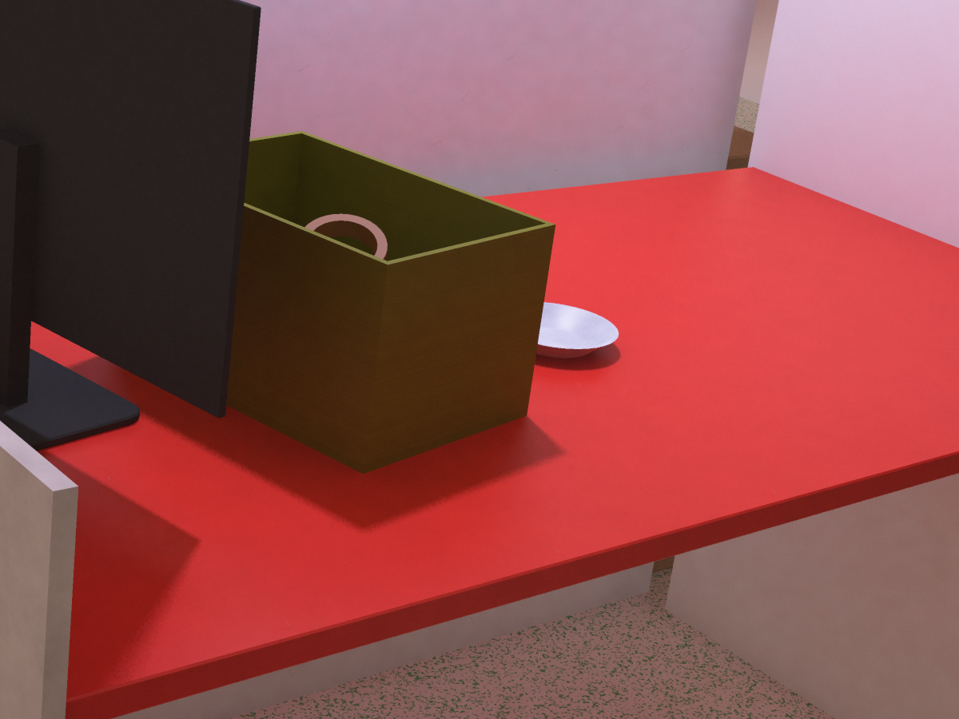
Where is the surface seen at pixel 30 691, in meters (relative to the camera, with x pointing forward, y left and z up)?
(1.415, 0.336, -0.249)

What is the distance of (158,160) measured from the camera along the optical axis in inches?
66.74

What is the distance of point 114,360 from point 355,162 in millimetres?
462

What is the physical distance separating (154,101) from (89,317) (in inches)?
9.55

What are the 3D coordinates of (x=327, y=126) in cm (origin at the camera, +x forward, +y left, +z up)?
(268.8, 21.7, 33.2)

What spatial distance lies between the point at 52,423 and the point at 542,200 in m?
1.15

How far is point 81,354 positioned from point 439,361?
0.42 metres

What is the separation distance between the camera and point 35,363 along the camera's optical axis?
78.52 inches

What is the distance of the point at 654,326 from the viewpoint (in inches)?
93.96

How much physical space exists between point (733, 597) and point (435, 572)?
176.7 centimetres

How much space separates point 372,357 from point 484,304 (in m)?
0.16

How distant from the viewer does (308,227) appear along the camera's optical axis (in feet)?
6.83

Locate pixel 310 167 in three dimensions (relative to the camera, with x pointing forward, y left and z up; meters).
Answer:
(2.191, 0.196, 0.223)

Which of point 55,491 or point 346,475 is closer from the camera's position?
point 55,491

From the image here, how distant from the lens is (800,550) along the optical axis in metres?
3.24

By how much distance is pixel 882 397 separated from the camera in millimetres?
2256

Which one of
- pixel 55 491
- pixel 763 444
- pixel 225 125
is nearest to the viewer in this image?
pixel 55 491

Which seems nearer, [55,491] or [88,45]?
[55,491]

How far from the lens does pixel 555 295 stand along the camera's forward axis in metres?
2.45

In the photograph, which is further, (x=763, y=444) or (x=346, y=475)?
(x=763, y=444)

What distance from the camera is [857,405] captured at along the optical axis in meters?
2.22

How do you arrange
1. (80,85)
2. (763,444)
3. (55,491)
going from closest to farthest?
(55,491) < (80,85) < (763,444)

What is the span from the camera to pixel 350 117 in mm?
2709
